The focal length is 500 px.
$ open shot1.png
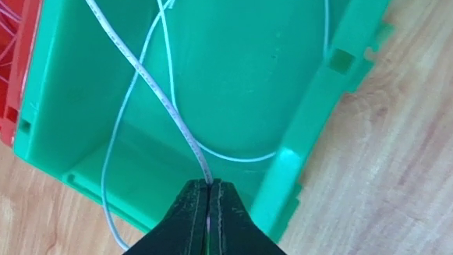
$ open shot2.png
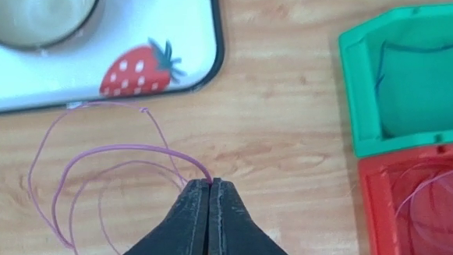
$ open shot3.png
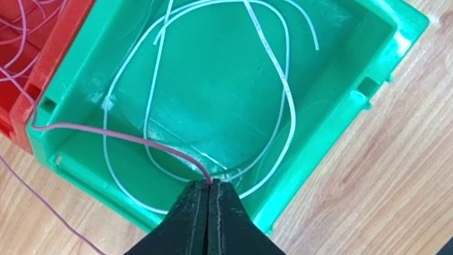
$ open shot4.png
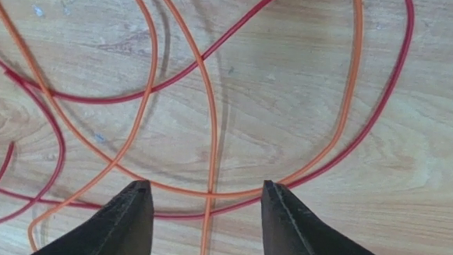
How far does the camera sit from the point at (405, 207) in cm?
Approx. 20 centimeters.

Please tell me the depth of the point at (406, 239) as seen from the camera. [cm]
Approx. 21 centimeters.

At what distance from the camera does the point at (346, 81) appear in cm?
Approx. 18 centimeters.

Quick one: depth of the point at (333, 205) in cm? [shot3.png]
Approx. 31 centimeters.

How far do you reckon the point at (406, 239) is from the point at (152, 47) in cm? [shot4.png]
Approx. 13 centimeters.

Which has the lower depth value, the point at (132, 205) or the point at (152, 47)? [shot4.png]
The point at (132, 205).

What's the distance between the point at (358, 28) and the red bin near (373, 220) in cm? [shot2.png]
Approx. 17 centimeters.

